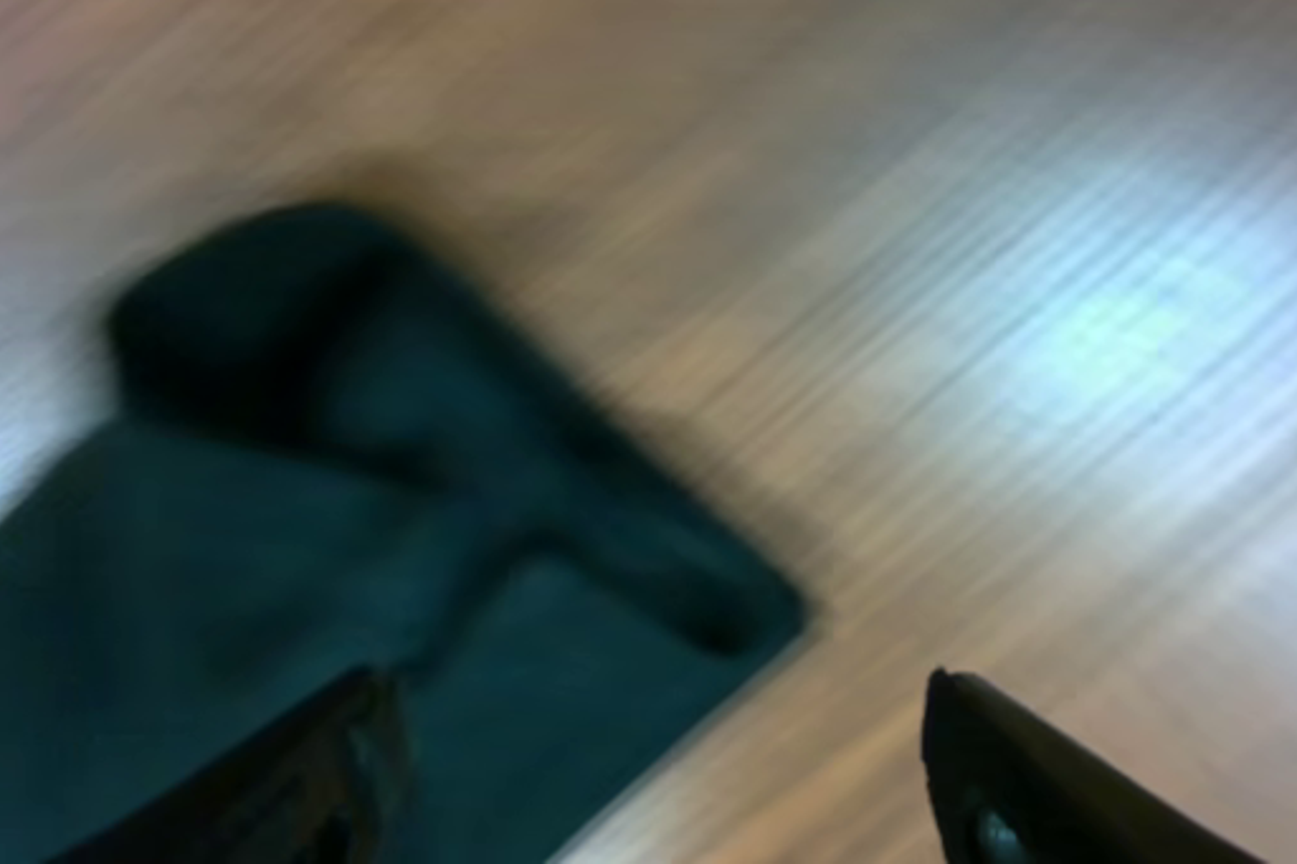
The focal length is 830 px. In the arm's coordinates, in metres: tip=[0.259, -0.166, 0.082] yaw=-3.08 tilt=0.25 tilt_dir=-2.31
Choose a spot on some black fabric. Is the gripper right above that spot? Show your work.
Black fabric: pixel (353, 495)
Where the gripper would land: (589, 456)
Gap right in the image ≈ -0.051 m
Gap up in the image ≈ -0.006 m
Image right, in the arm's axes = (cos(yaw), sin(yaw)) = (cos(-3.08), sin(-3.08)) = (-0.998, -0.062)
Image up, in the arm's axes = (-sin(yaw), cos(yaw)) = (0.062, -0.998)
Move = gap right * image right + gap up * image up = -0.051 * (-0.998, -0.062) + (-0.006) * (0.062, -0.998) = (0.051, 0.009) m
New position = tip + move = (0.259, -0.166) + (0.051, 0.009) = (0.310, -0.157) m
Length of the move = sqrt(0.051^2 + 0.009^2) = 0.052 m
Lined up (within 0.02 m)? 0.052 >= 0.02, so no
